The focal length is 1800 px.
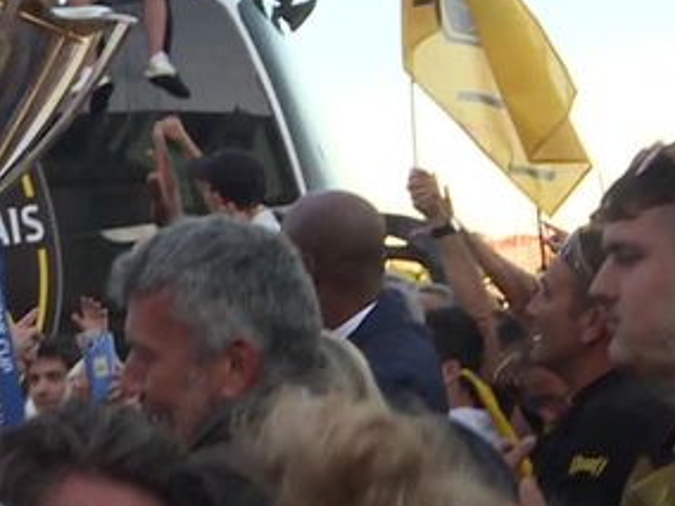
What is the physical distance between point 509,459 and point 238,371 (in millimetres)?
682

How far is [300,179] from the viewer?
9.43m

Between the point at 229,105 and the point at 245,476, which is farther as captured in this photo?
the point at 229,105

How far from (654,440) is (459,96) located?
5.01 metres

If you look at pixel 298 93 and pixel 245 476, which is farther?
pixel 298 93

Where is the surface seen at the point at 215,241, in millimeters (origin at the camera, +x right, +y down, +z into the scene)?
(-195, -19, 2858)

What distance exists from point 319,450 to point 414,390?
1817mm

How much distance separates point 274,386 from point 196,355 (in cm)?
16

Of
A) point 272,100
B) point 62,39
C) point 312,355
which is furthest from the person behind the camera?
point 272,100

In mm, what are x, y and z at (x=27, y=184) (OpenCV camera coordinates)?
(-1645, -365, 9483)

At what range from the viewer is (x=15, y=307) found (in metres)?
9.36

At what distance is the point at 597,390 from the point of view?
10.5ft

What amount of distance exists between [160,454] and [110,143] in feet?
24.2

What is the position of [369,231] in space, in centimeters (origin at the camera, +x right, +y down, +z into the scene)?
(7, -5, 396)

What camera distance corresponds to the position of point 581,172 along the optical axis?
7762 millimetres

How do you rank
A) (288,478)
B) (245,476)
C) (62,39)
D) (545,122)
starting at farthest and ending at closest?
(545,122) → (62,39) → (245,476) → (288,478)

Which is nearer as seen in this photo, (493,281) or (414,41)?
(493,281)

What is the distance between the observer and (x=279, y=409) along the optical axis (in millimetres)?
1964

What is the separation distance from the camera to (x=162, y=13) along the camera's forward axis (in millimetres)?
9444

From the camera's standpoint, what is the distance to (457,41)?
7.83 m

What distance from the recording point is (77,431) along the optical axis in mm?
2318

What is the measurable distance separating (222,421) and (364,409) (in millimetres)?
816

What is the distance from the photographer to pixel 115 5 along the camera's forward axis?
31.1ft
